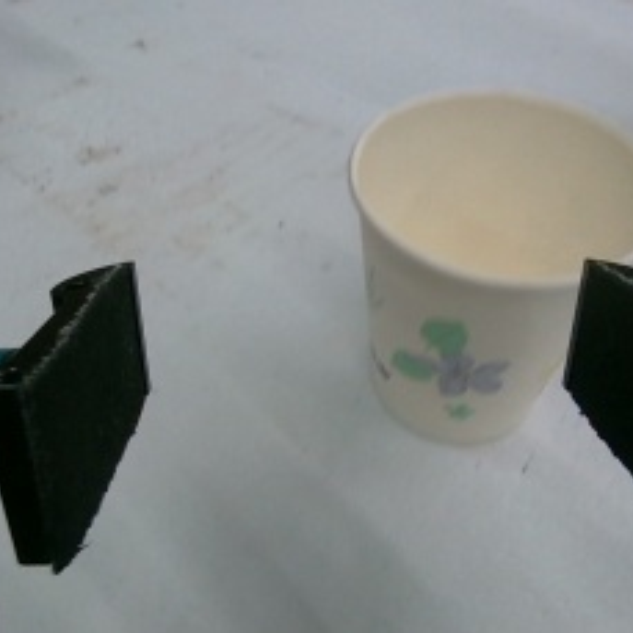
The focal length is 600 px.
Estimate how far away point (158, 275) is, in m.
0.234
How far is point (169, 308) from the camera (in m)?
0.223
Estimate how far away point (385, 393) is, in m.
0.185
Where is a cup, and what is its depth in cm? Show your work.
Pixel: (507, 189)
Opposite edges: (374, 371), (567, 105)
Size in pixels = √((567 − 374)² + (371 − 105)²) = 329 px
True size ≈ 8.8 cm
Depth = focal length × true size ÷ size in pixels = 600 × 8.8 ÷ 329 = 16.0 cm
